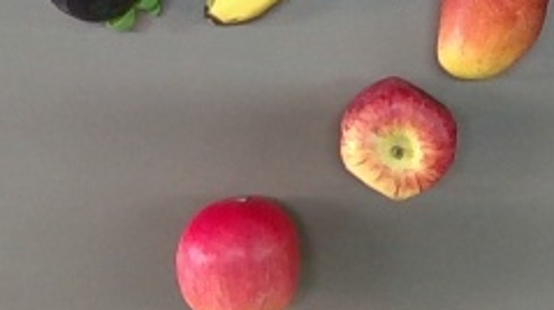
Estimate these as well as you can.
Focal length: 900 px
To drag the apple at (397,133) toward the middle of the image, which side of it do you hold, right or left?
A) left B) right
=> A
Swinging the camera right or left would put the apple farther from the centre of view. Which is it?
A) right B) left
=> B
